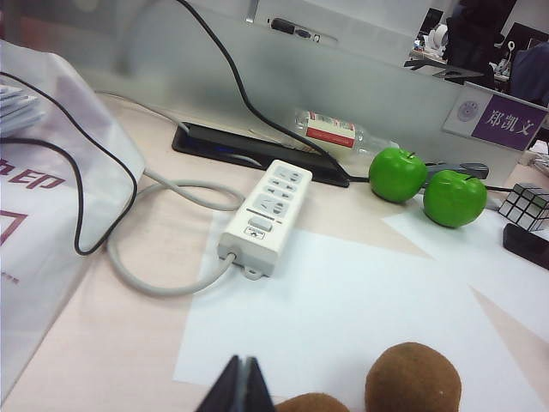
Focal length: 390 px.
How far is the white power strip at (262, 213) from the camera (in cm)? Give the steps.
Real size ~ 5.5 cm
Endpoints: (241, 204), (292, 226)
Apparent size = sqrt((292 - 241)**2 + (226 - 204)**2) = 56 px
Depth = focal length * real size / apparent size = 390 * 5.5 / 56 = 38.3 cm
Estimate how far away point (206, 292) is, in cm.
32.3
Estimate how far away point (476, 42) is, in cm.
214.9
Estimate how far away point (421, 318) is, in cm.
37.3
